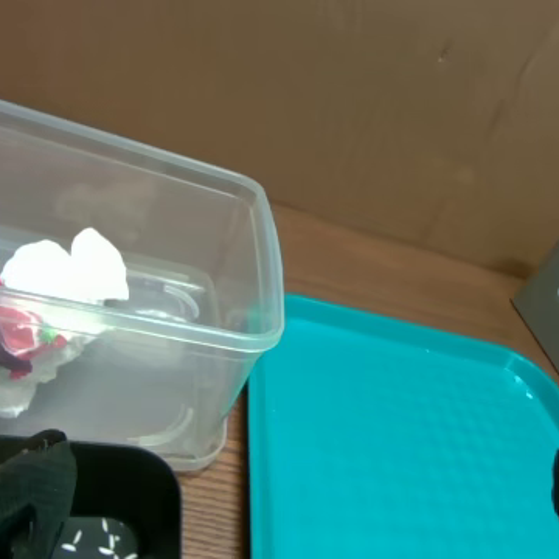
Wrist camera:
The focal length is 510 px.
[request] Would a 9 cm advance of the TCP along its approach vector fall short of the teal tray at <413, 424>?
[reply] yes
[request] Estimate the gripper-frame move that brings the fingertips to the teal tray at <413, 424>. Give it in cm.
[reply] right 7.3 cm, down 19.0 cm and forward 22.0 cm
